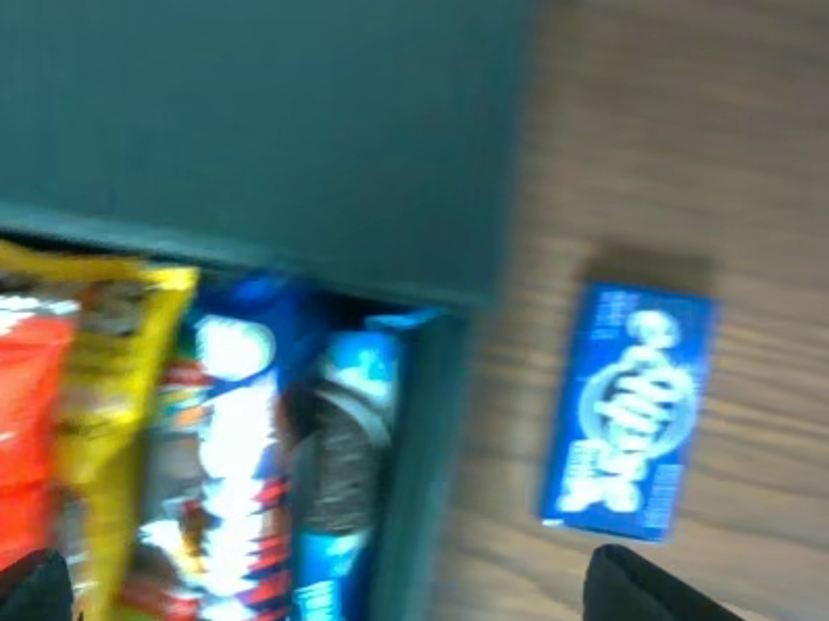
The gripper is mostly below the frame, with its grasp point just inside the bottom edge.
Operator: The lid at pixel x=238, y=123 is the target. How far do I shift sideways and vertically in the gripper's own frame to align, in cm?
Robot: 2 centimeters left, 5 centimeters up
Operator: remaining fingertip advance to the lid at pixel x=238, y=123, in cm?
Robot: roughly 10 centimeters
